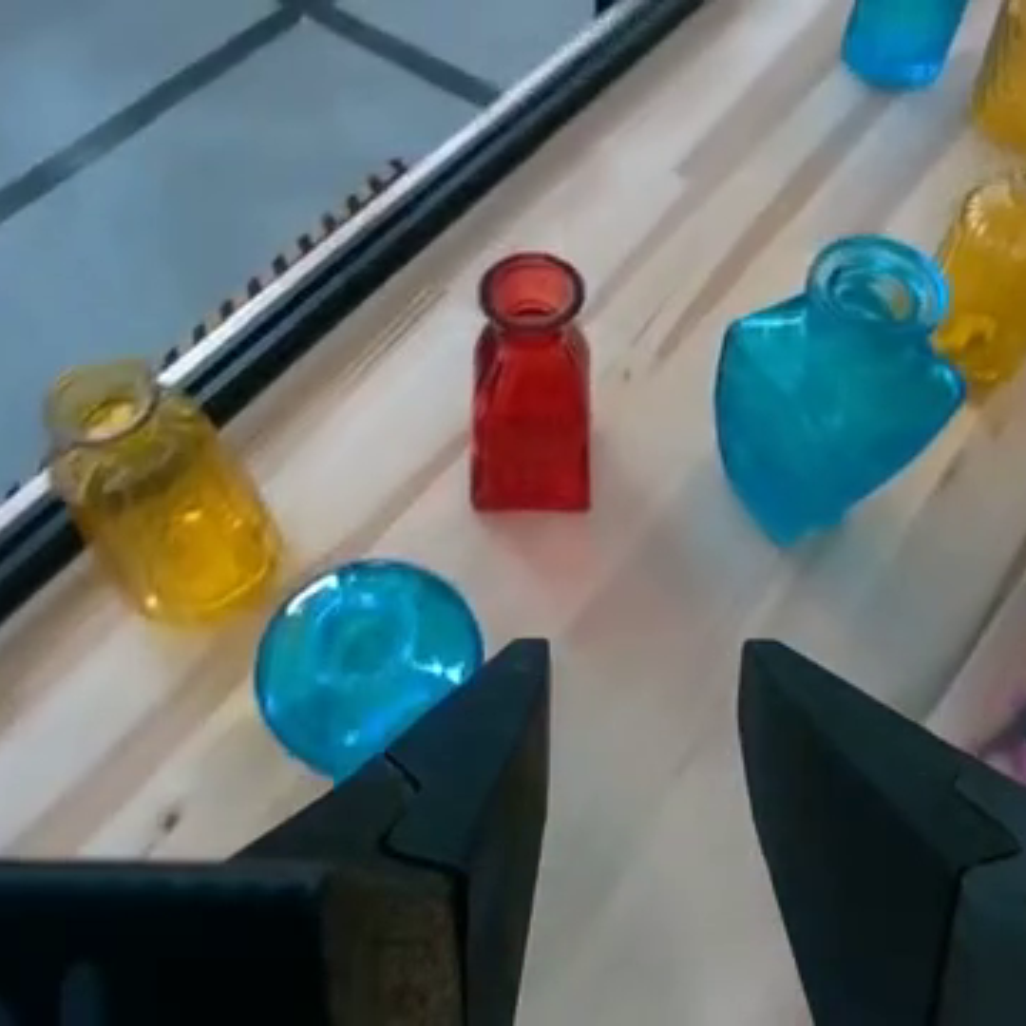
Q1. If a strip of tape covers one side edge of the picture far enough to hide the slim red vase at x=531, y=369 but not the yellow vase at x=152, y=483, which edge is it on: right or left?
A1. right

Q2. From the camera's view, to catch the yellow vase at x=152, y=483 before it topples sideways into the slim red vase at x=531, y=369, put the support on its left or right side?
A2. right

